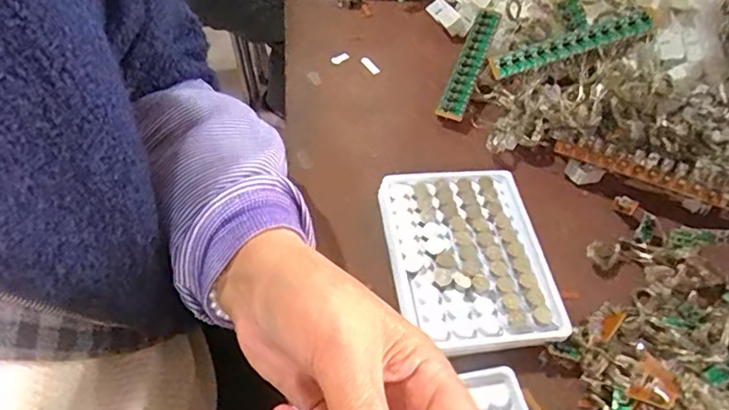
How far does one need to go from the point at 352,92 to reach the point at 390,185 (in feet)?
0.432

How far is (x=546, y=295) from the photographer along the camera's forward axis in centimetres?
33.4

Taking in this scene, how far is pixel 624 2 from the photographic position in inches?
18.17

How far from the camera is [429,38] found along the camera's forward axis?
532 millimetres

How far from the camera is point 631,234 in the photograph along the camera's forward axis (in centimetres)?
39.1

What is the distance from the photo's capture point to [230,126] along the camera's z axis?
32.9cm

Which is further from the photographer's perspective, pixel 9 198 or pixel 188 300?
pixel 188 300

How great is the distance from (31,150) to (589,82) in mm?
381

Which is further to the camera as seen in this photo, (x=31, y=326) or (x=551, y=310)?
(x=551, y=310)

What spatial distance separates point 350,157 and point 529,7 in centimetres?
22.0

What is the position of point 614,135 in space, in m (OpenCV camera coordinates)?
(0.194, -0.054, 0.427)

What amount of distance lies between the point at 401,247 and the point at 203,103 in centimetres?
15.2

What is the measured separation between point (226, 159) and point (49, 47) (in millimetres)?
101

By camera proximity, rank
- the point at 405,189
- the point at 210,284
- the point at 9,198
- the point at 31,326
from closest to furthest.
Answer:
1. the point at 9,198
2. the point at 31,326
3. the point at 210,284
4. the point at 405,189

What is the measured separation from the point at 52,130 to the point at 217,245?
89 millimetres

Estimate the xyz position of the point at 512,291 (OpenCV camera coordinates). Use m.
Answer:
(0.091, 0.053, 0.336)

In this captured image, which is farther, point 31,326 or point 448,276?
point 448,276

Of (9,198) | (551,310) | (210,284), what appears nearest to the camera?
(9,198)

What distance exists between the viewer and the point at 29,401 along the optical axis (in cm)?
24.9

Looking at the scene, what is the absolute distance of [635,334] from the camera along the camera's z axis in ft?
1.108

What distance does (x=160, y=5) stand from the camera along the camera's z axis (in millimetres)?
359

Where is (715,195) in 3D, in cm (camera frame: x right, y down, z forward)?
(24.4, -0.7, 38.2)

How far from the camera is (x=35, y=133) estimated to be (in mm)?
229
